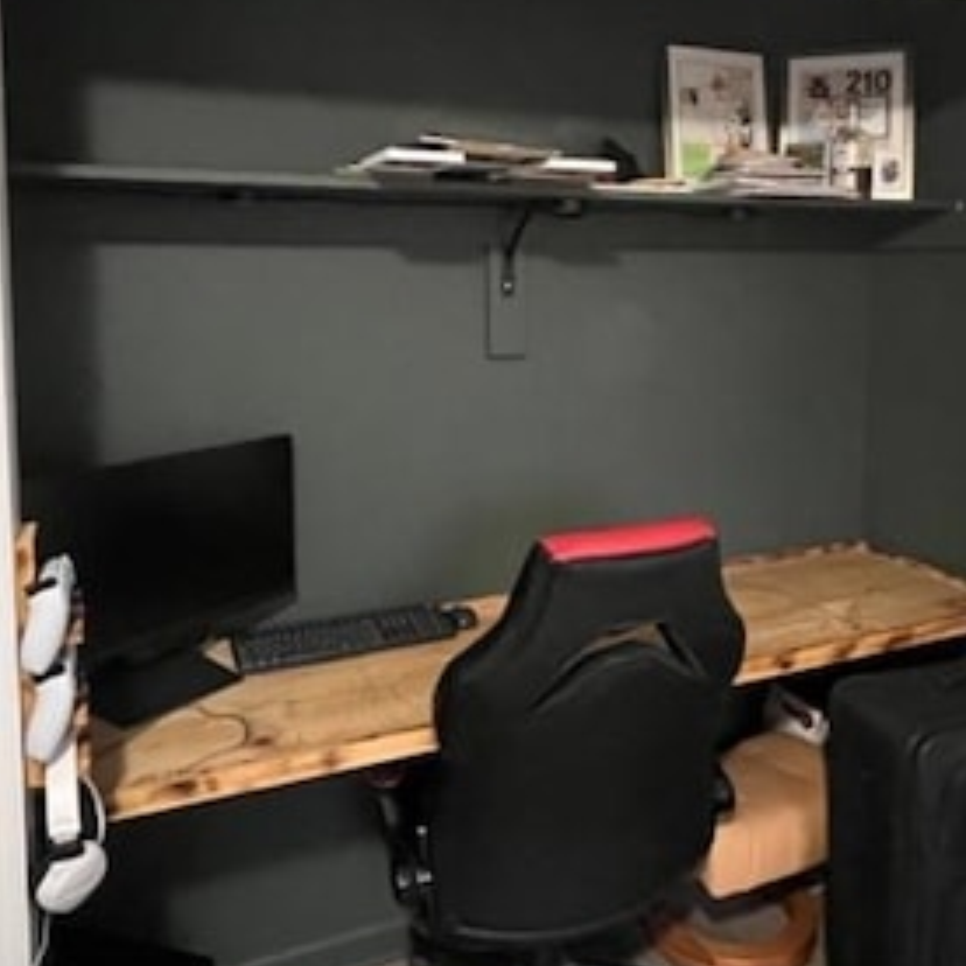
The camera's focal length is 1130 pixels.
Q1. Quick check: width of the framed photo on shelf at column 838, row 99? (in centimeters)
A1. Something like 31.9cm.

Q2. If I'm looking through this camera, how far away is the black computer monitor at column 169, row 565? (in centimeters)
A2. Depth: 183.0cm.

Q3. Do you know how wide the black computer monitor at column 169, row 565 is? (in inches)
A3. Maybe 19.9in.

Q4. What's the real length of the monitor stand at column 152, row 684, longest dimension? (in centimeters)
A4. Probably 23.1cm.

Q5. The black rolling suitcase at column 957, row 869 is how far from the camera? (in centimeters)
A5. The depth is 176.4cm.

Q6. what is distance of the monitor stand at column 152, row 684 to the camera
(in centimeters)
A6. Around 180.8cm.

